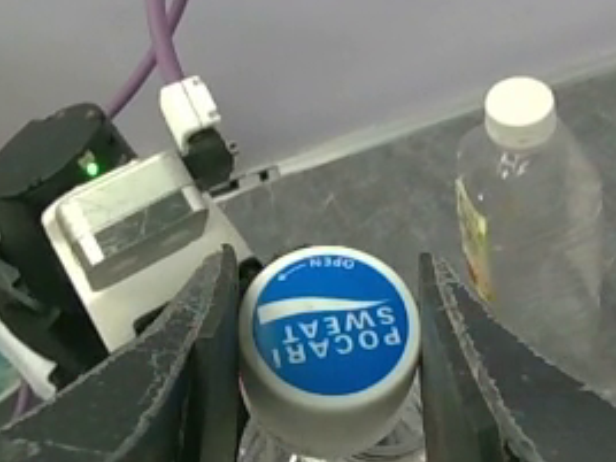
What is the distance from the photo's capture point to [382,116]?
0.908 meters

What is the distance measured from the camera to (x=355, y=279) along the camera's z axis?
0.141 metres

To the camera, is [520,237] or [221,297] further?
[520,237]

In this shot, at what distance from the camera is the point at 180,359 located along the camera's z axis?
102mm

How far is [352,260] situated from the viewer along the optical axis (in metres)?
0.143

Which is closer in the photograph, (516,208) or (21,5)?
(516,208)

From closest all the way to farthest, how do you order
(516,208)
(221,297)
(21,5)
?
(221,297)
(516,208)
(21,5)

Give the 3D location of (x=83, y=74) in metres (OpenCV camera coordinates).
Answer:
(-0.198, -0.139, 0.794)

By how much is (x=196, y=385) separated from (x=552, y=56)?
0.865m

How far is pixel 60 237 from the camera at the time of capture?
288 millimetres

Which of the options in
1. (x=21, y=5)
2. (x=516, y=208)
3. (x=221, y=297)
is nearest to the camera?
(x=221, y=297)

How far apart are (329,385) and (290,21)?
70.0 cm

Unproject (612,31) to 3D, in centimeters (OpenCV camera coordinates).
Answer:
(31.1, -20.4, 89.0)

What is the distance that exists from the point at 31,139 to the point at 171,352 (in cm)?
29.7

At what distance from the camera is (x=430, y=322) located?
12.0cm

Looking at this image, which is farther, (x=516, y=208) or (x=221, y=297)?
(x=516, y=208)

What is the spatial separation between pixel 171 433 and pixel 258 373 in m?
0.050

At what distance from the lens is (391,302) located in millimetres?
140

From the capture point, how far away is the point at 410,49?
0.853 m

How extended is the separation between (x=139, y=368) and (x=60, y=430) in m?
0.017

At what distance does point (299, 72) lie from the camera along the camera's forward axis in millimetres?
843

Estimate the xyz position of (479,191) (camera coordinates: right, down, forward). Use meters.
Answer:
(0.104, -0.024, 0.542)

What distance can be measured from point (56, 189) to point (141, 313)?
6.9 centimetres
